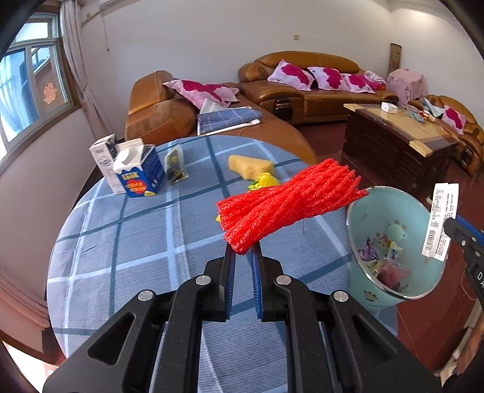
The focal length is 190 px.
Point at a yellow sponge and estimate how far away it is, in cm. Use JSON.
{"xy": [249, 168], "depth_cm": 31.0}
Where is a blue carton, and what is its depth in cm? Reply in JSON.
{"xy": [138, 168], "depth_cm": 29.8}
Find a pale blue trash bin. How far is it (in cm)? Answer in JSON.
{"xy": [387, 214], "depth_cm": 31.6}
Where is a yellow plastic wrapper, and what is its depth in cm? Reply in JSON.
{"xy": [264, 179], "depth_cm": 25.9}
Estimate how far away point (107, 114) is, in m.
1.846
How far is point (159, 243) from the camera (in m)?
0.255
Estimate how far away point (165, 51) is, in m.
1.650
